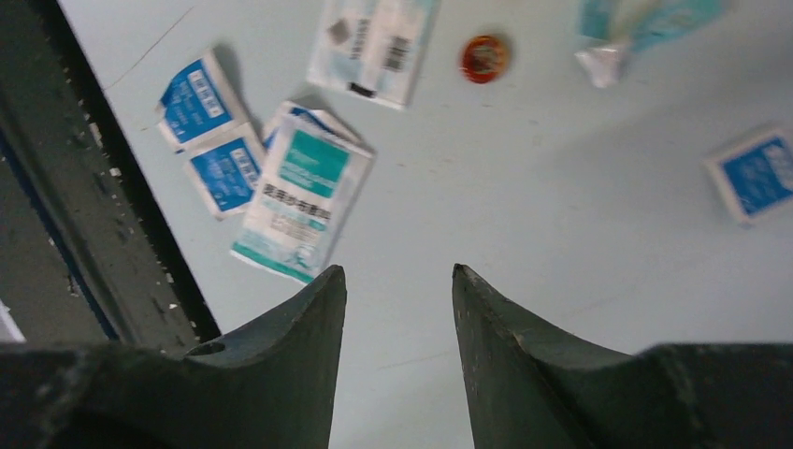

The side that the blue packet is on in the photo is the left.
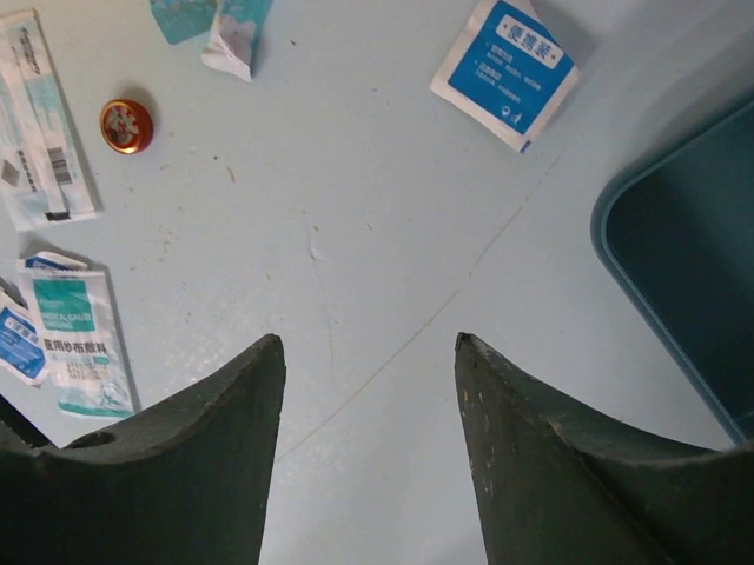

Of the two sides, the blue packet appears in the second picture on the right.
